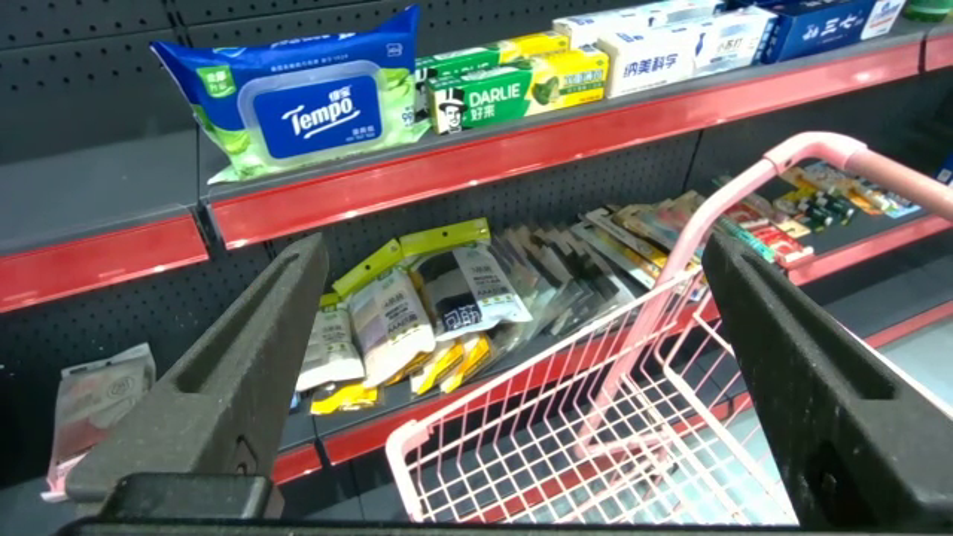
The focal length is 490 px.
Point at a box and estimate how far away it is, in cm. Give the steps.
Location: (530, 87)
Edges: (514, 62), (525, 115)
Size in the image = √((525 − 514)² + (115 − 62)²) = 54 px
Real size ≈ 5.2 cm
Depth = focal length × real size / size in the image = 490 × 5.2 / 54 = 47.2 cm
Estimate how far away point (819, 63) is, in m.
0.616
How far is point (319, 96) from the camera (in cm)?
38.4
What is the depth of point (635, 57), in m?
0.535
